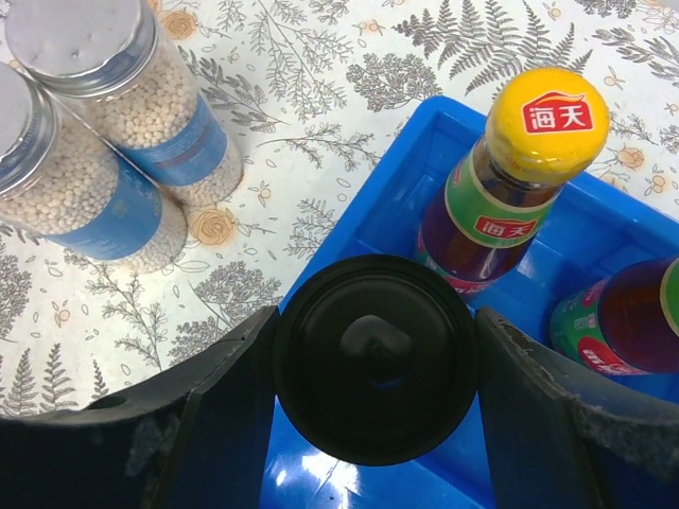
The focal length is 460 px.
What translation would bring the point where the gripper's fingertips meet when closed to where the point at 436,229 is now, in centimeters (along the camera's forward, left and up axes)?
(5.3, -3.1, 3.1)

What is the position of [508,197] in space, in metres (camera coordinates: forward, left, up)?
(0.145, -0.055, 0.019)

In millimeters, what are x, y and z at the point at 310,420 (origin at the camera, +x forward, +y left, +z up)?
(128, 8, -46)

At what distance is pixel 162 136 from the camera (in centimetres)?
24.9

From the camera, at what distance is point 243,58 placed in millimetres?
368

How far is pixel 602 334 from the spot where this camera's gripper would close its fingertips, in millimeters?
130

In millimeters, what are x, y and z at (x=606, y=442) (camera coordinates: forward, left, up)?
(56, -35, -24)

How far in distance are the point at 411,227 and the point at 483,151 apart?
170 millimetres

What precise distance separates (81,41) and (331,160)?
0.174 meters

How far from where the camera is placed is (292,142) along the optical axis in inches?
13.60

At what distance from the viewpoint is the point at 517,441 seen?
0.311 ft

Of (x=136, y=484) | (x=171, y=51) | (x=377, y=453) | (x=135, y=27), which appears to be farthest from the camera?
(x=171, y=51)

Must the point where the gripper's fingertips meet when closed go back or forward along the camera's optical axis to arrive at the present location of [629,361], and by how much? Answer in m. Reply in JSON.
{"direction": "forward", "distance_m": 0.051}

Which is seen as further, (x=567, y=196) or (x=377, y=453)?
(x=567, y=196)

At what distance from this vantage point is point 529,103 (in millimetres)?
123

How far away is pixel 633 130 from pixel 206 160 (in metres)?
0.306

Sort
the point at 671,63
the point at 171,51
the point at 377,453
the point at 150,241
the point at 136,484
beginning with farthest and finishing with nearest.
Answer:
the point at 671,63 > the point at 150,241 > the point at 171,51 > the point at 377,453 > the point at 136,484

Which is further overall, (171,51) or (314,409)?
(171,51)

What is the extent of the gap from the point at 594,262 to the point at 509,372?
8.79 inches

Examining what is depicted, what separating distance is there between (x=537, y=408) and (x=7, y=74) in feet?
0.749

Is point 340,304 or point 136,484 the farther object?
point 340,304

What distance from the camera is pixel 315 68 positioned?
0.361 m

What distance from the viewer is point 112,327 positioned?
0.320 metres

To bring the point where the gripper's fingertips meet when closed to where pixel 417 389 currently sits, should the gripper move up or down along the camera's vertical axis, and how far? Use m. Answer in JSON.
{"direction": "down", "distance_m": 0.018}

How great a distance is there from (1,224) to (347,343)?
12.97 inches

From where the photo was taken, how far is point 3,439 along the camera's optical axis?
0.046 metres

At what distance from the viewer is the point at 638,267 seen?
0.194 m
